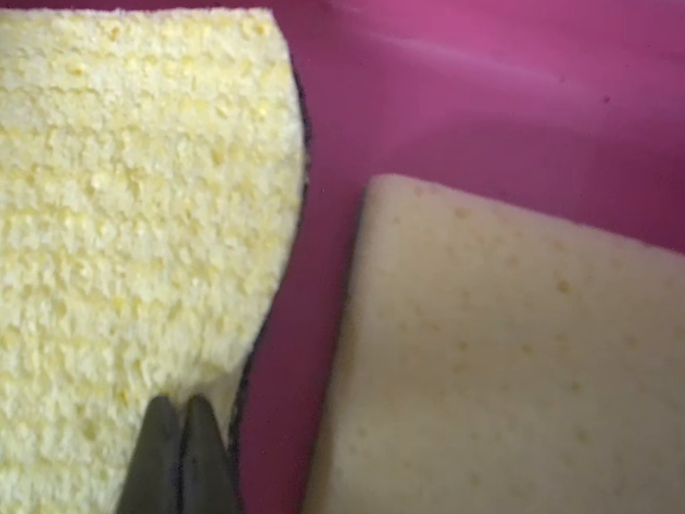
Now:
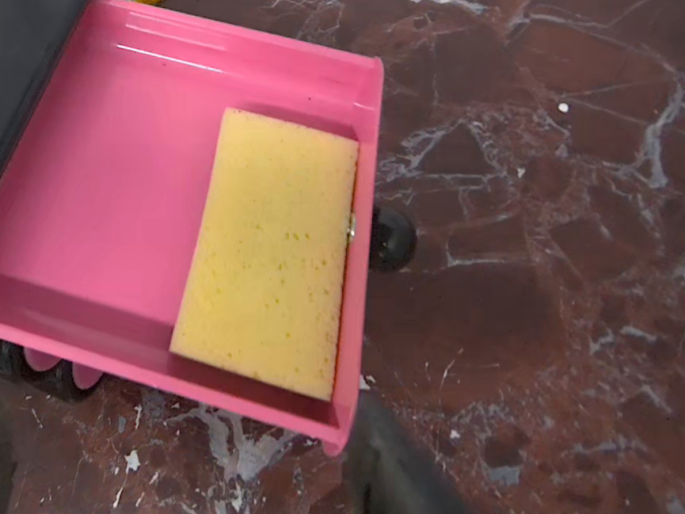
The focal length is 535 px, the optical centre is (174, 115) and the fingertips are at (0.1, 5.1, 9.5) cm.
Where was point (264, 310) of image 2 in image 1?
out of view
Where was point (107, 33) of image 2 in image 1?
out of view
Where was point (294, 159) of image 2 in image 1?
[604, 351]
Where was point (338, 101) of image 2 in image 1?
out of view
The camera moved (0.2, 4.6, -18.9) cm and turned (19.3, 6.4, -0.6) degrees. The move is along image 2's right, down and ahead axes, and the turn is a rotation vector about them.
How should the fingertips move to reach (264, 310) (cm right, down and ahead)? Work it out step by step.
Same point in image 1: out of view, so can't triangulate
Estimated depth ≈ 23.7 cm
Right of the camera ≈ 4.0 cm
Down from the camera ≈ 8.1 cm
Offset = (right, down, depth) - fingertips = (4.0, 8.1, 23.7) - (0.1, 5.1, 9.5) = (3.9, 3.0, 14.2) cm
If I closed now, would that point be between the fingertips? no
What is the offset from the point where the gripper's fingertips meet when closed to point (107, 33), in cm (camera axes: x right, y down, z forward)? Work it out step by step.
Same point in image 1: out of view, so can't triangulate
Estimated depth ≈ 31.2 cm
Right of the camera ≈ -3.9 cm
Down from the camera ≈ -4.4 cm
Offset = (right, down, depth) - fingertips = (-3.9, -4.4, 31.2) - (0.1, 5.1, 9.5) = (-4.0, -9.5, 21.7) cm
If I closed now, would that point be between the fingertips? no
